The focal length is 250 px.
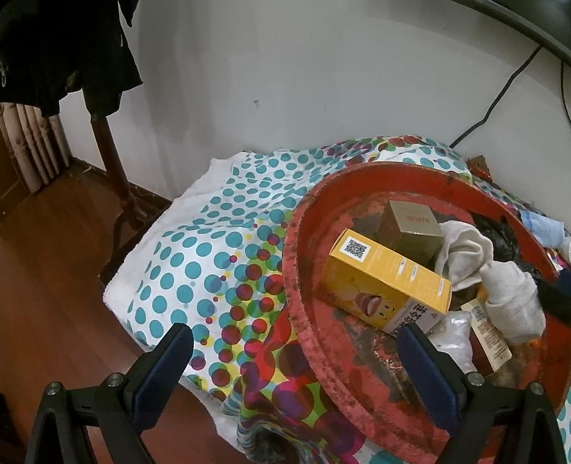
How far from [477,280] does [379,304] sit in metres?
0.109

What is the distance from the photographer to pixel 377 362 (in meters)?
0.154

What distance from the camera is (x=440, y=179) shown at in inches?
11.18

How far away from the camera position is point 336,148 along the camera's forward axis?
508 millimetres

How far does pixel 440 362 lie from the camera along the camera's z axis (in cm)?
6.9

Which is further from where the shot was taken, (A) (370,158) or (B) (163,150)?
(B) (163,150)

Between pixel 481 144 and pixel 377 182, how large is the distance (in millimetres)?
291

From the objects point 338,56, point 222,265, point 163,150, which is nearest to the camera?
point 222,265

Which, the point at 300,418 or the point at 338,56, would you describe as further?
the point at 338,56

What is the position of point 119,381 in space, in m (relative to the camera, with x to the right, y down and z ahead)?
(-0.055, 0.046, 0.059)

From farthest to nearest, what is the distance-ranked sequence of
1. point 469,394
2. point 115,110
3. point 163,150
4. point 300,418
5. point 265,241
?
point 163,150
point 115,110
point 265,241
point 300,418
point 469,394

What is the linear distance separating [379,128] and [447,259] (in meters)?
0.359

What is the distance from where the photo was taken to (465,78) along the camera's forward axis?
0.990 feet

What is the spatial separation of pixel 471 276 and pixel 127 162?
1.396m

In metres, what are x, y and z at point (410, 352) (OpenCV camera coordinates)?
(0.052, 0.049, 0.088)

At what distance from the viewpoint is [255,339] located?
30.5 cm

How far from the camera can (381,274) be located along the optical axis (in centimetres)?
14.7

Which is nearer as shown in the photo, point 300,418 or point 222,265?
point 300,418

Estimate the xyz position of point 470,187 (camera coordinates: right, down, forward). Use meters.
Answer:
(0.243, -0.064, 0.269)

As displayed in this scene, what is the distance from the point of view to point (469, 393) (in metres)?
0.051

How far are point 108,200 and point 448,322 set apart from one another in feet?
5.392

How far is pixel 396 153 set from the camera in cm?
35.5

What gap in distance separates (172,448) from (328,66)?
1.065 metres
